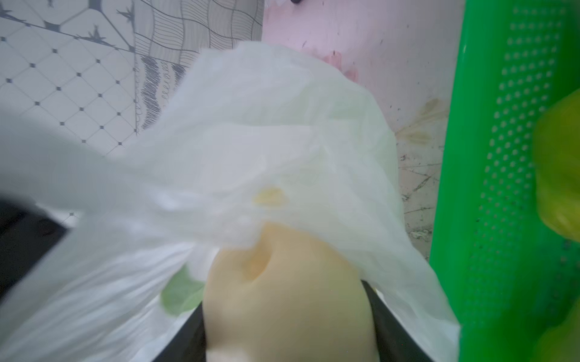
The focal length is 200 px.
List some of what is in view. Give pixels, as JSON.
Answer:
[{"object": "pale cream pear", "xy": [283, 300]}]

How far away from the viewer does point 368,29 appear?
0.854 ft

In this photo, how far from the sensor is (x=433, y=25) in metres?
0.204

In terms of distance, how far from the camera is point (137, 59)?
0.416 metres

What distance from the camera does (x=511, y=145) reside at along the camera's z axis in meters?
0.115

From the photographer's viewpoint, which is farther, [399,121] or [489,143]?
[399,121]

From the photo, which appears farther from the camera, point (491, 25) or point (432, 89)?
point (432, 89)

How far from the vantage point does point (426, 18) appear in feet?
0.681

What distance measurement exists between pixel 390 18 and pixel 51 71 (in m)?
0.549

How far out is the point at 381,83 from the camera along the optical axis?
0.249 m

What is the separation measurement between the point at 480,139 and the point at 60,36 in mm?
594

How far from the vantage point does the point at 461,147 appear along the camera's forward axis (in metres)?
0.115

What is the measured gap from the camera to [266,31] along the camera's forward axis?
45.9 centimetres

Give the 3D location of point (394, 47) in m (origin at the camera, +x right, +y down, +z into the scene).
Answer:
(0.125, -0.141, 0.235)

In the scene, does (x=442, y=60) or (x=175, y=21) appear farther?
(x=175, y=21)

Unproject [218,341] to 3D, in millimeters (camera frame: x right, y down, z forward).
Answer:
(-21, 47, 63)

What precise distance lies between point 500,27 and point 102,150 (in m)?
0.589

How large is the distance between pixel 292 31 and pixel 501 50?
0.356 meters
